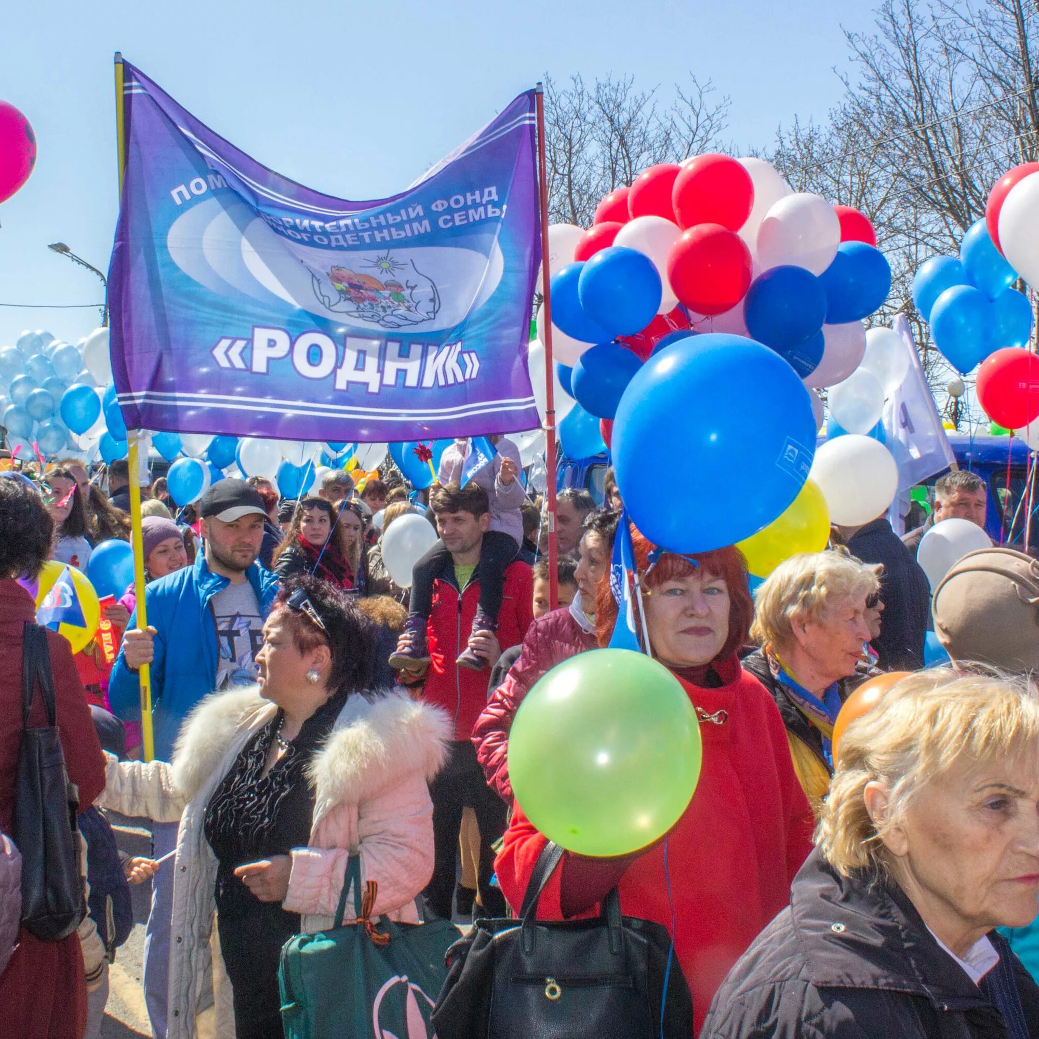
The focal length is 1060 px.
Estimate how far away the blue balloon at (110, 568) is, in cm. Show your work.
Edge pixels: (114, 538), (114, 596)
Actual size ≈ 33.6 cm
Size in the image = 596 - 538 = 58 px
Depth = focal length * actual size / size in the image = 1060 * 33.6 / 58 = 614.1 cm
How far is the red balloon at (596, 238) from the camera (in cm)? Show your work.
Edge pixels: (574, 254), (624, 224)
Actual size ≈ 34.1 cm
Size in the image = sqrt((624 - 574)^2 + (254 - 224)^2) = 58 px
Depth = focal length * actual size / size in the image = 1060 * 34.1 / 58 = 623.2 cm
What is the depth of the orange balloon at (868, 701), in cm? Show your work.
Edge pixels: (833, 745), (910, 671)
Actual size ≈ 22.0 cm
Size in the image = sqrt((910 - 833)^2 + (745 - 671)^2) = 107 px
Depth = focal length * actual size / size in the image = 1060 * 22.0 / 107 = 217.9 cm
